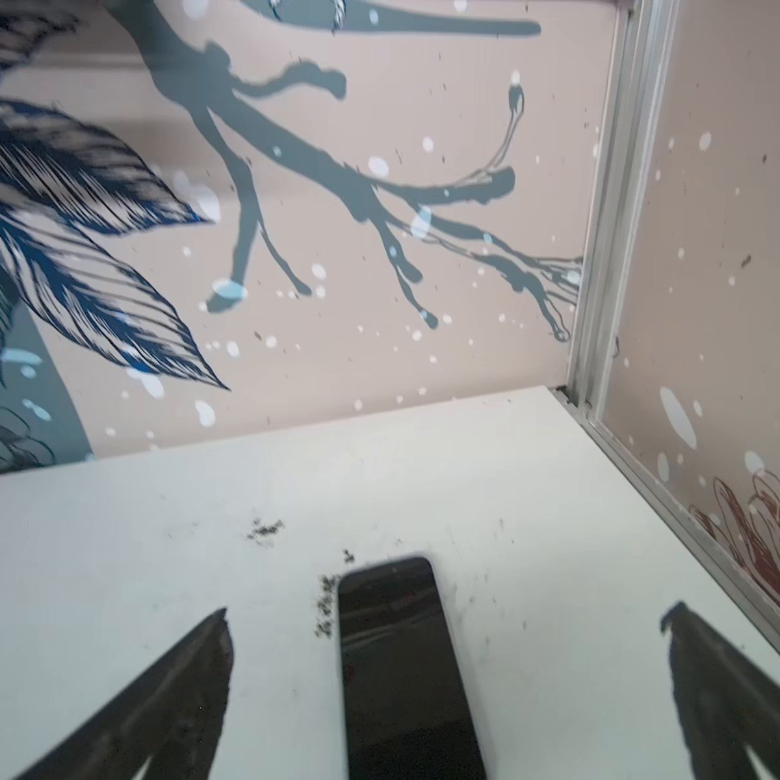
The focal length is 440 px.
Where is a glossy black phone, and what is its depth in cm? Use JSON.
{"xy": [404, 667], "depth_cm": 27.4}
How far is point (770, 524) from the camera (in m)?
0.358
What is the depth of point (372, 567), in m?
0.334
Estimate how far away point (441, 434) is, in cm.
48.5
